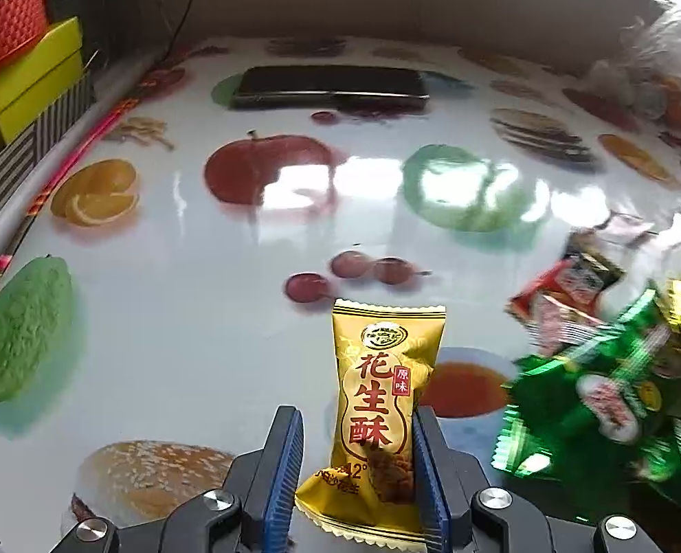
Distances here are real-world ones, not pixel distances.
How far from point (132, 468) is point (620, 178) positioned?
0.374m

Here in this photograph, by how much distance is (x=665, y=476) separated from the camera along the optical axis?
11.3 cm

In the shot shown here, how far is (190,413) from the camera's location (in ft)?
0.499

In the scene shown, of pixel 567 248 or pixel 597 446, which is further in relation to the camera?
pixel 567 248

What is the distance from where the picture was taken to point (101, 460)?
13.5cm

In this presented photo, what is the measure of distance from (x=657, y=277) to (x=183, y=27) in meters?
0.558

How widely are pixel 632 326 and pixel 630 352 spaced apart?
0.59 inches

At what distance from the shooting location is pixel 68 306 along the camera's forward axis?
18.4 cm

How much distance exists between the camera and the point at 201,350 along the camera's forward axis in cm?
17.2

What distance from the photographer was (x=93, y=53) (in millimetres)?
396

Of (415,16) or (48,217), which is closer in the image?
(48,217)

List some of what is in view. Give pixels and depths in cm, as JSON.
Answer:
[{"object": "yellow peanut-candy packet", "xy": [381, 400], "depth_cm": 11.2}, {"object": "black phone", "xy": [328, 85], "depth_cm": 33.4}, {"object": "fruit-print table", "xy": [188, 291], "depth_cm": 19.2}]

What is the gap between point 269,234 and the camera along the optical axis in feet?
0.718

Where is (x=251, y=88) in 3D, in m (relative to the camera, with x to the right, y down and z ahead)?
(-0.076, -0.161, 0.331)

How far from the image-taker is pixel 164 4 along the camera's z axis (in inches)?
16.62

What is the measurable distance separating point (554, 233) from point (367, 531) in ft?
0.673

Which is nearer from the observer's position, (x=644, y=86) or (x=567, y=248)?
(x=567, y=248)

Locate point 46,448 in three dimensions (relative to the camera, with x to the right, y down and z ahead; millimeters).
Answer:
(-125, 69, 135)
